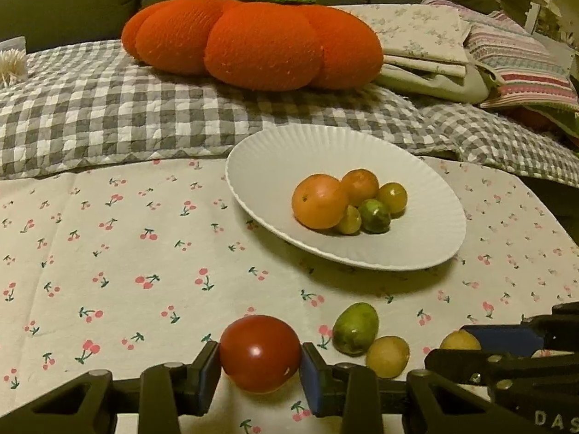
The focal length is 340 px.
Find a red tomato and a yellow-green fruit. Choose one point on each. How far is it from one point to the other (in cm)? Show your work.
Red tomato: pixel (258, 347), depth: about 13.6 cm
Yellow-green fruit: pixel (356, 328), depth: about 19.9 cm
Gap across the image: about 5.8 cm
Depth gap = 19.9 - 13.6 = 6.3 cm
Distance = sqrt(gap across the image^2 + depth gap^2) = sqrt(5.8^2 + 6.3^2) = 8.6 cm
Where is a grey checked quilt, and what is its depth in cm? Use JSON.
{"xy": [86, 106], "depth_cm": 30.9}
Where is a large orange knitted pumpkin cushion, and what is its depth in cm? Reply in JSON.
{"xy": [256, 45], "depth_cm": 29.6}
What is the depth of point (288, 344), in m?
0.141
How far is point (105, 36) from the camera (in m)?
0.609
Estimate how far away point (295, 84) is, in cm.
33.9
